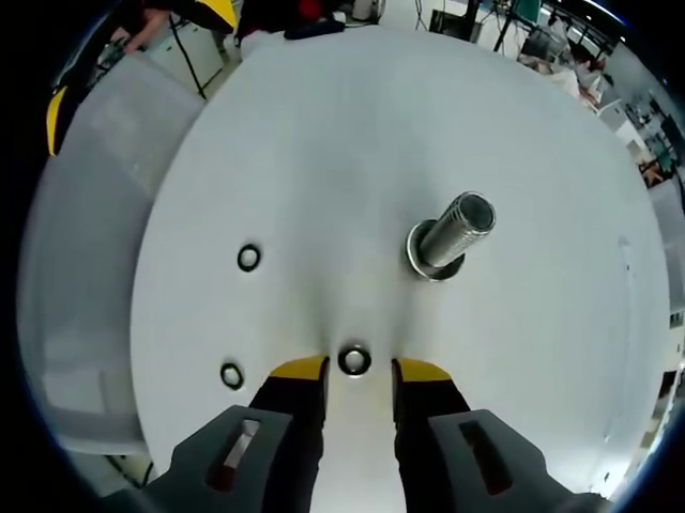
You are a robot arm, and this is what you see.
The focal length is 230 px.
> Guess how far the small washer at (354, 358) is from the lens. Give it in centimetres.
Maybe 12.2 cm.
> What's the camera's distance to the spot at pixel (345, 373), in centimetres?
I'd say 12.0 cm.
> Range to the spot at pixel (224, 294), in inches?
Looks like 5.3 in.
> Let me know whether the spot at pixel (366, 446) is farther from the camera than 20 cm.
Nope
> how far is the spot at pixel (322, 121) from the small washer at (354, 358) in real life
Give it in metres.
Roughly 0.187 m.
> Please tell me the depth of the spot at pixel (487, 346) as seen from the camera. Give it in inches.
It's 4.7 in away.
